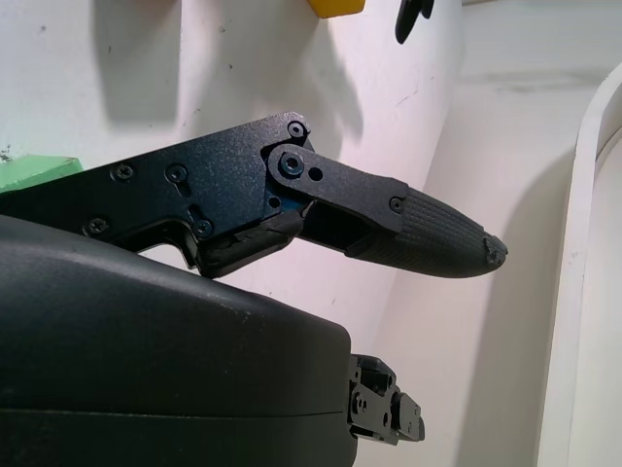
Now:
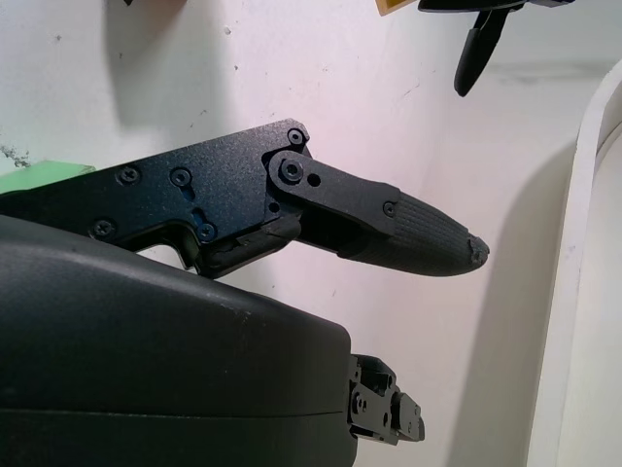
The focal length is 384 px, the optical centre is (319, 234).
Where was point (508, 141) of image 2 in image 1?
[507, 149]
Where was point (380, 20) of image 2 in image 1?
[375, 26]
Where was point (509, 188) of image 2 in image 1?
[509, 195]
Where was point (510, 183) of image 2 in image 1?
[510, 191]
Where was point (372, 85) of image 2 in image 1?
[369, 90]
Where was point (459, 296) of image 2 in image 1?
[460, 305]
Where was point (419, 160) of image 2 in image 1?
[418, 167]
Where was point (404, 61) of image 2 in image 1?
[401, 68]
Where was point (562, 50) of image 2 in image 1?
[558, 59]
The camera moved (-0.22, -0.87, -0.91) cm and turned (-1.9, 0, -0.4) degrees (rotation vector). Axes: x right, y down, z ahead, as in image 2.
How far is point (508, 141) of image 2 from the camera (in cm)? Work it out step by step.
In image 1: (507, 149)
Lens distortion: small
Corrected for the turn = (507, 149) rotated by (1.9, 0, 0.4) degrees = (509, 137)
Parallax in y = 137 − 141 = -4 px, too small to triangulate
Depth by eye ≈ 100.4 cm
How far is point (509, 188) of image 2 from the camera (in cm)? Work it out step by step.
In image 1: (509, 195)
Lens distortion: small
Corrected for the turn = (509, 195) rotated by (1.9, 0, 0.4) degrees = (510, 183)
Parallax in y = 183 − 188 = -5 px, too small to triangulate
Depth by eye ≈ 94.1 cm
